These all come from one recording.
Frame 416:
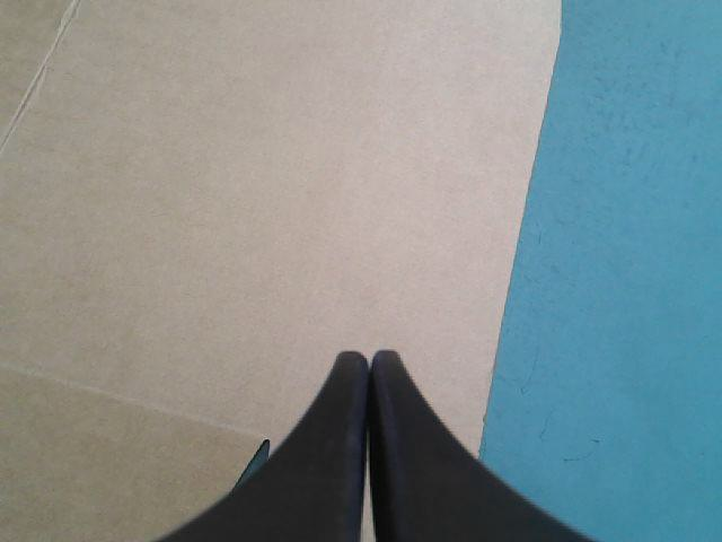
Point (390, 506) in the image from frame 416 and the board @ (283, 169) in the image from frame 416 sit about 25.6 cm from each other.
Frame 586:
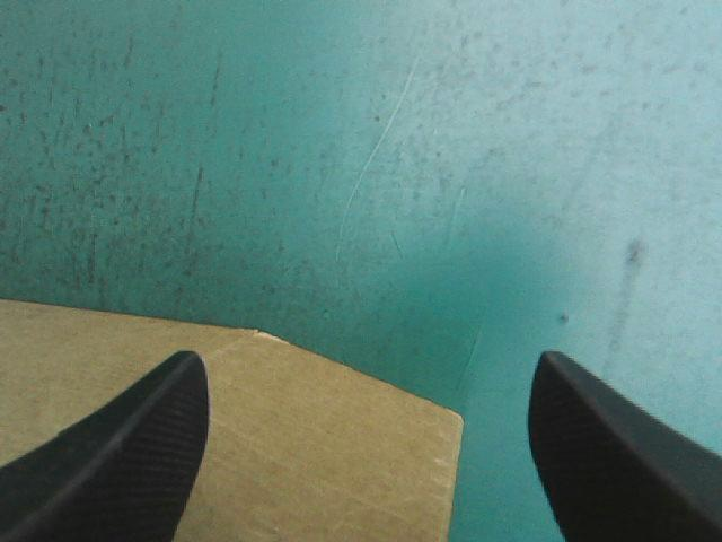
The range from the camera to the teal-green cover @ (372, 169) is 24.5 cm.
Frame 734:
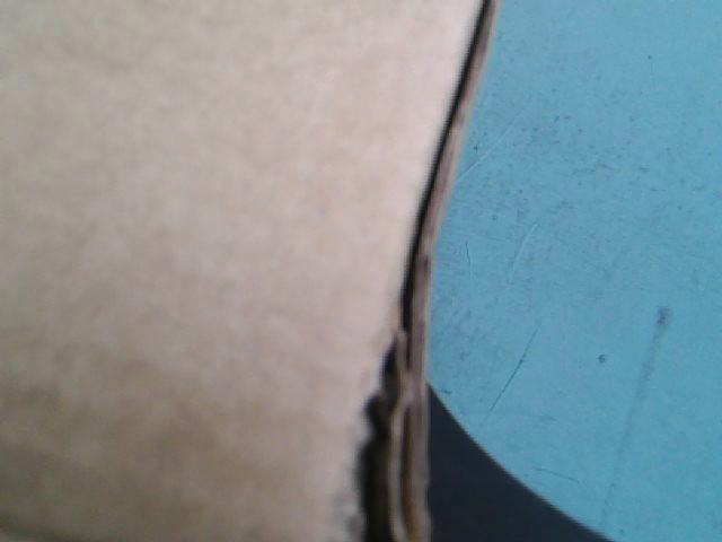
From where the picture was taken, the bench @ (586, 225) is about 27.7 cm away.
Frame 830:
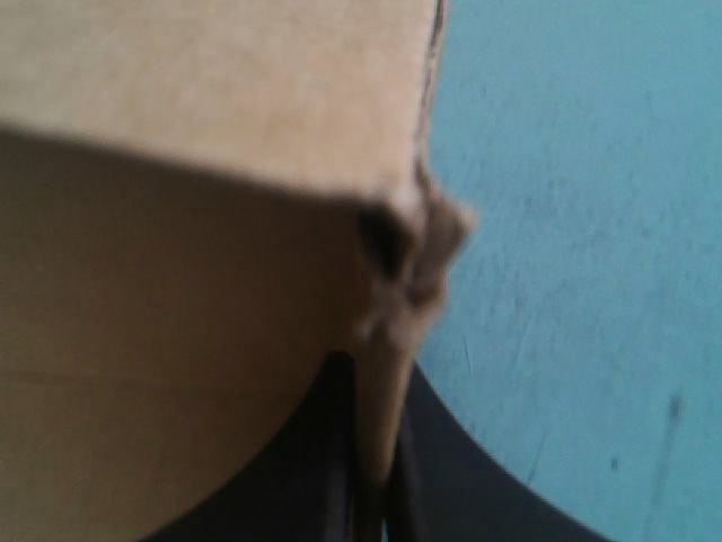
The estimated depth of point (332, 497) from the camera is 6.8 cm.
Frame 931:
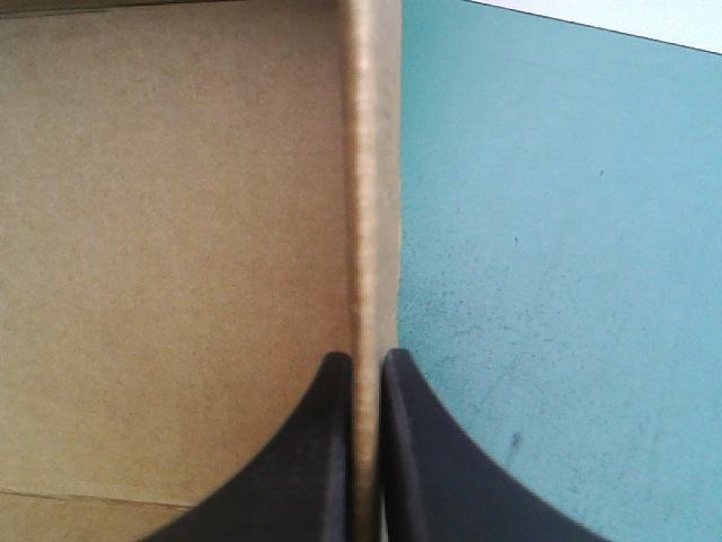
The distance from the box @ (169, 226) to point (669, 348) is 35.4 cm.
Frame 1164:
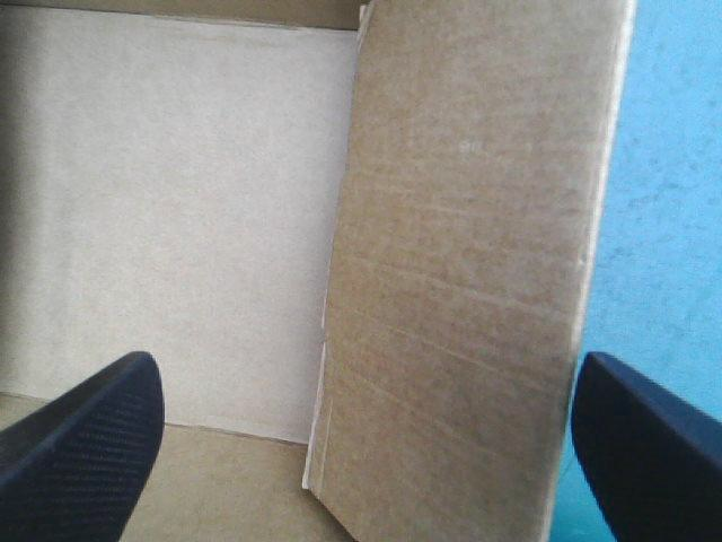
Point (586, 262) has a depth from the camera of 11.6 cm.
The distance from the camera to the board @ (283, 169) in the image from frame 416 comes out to 30.9 cm.
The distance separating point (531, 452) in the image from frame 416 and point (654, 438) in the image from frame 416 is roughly 6.5 cm.
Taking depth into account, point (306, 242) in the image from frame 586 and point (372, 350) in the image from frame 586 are 5.8 cm apart.
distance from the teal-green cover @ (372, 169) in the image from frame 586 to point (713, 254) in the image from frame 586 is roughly 13.8 cm
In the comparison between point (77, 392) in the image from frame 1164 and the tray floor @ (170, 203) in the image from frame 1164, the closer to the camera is point (77, 392) in the image from frame 1164.
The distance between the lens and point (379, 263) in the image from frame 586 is 24.7 cm.
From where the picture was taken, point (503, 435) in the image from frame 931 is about 38.0 cm away.
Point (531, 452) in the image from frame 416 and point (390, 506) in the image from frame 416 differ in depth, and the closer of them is point (390, 506) in the image from frame 416.
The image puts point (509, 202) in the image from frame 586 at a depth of 23.3 cm.
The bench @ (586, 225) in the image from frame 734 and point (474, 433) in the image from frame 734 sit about 11.6 cm from each other.
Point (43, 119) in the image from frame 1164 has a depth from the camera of 25.3 cm.
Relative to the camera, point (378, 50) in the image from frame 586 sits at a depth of 24.1 cm.
